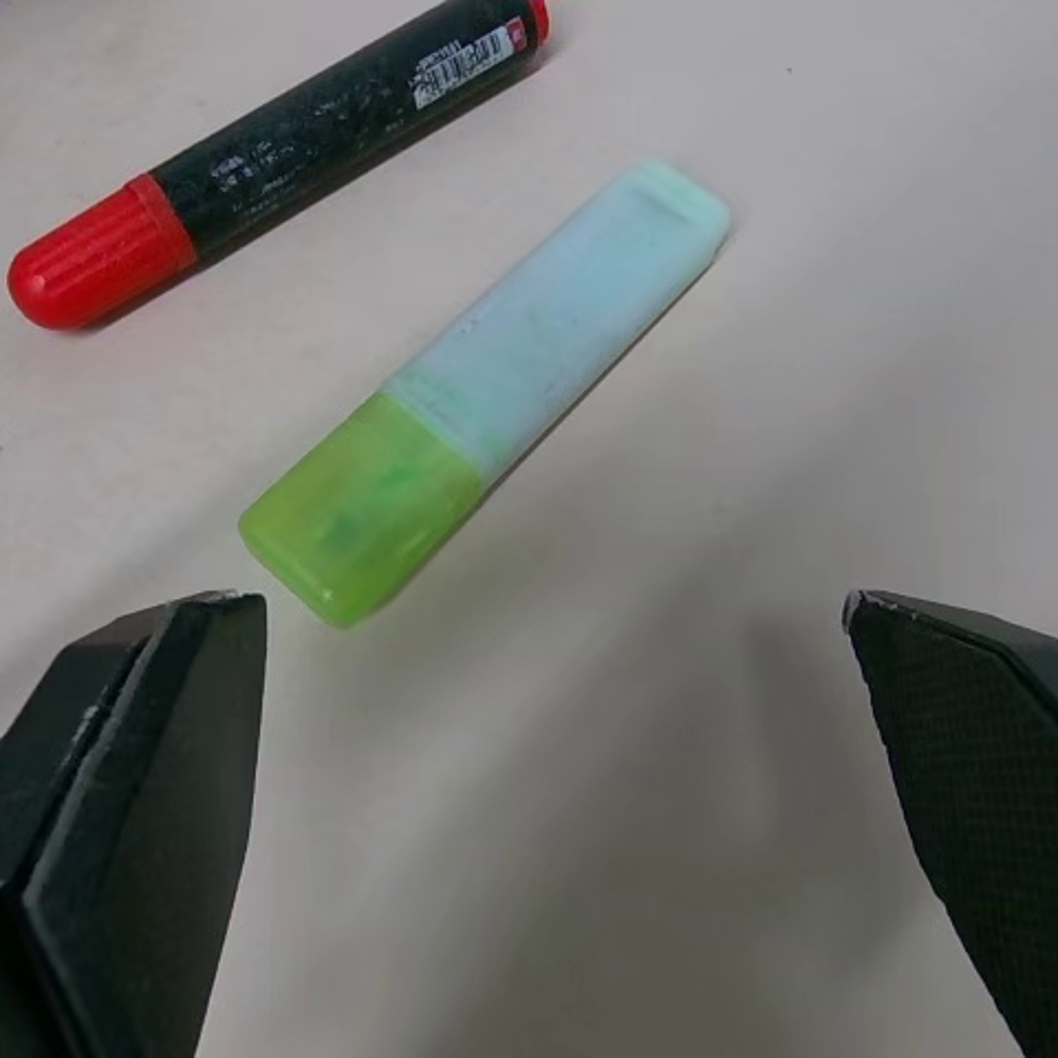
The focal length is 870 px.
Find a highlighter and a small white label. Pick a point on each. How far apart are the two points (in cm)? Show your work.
Highlighter: pixel (358, 516), depth ≈ 13.0 cm
Small white label: pixel (452, 67), depth ≈ 17.2 cm
Offset across the image ≈ 9.1 cm
Depth offset = 17.2 - 13.0 = 4.2 cm
Total distance = √(offset across the image² + depth offset²) = √(9.1² + 4.2²) = 10.0 cm
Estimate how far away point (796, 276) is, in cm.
16.4
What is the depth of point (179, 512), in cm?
14.3
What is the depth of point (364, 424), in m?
0.136
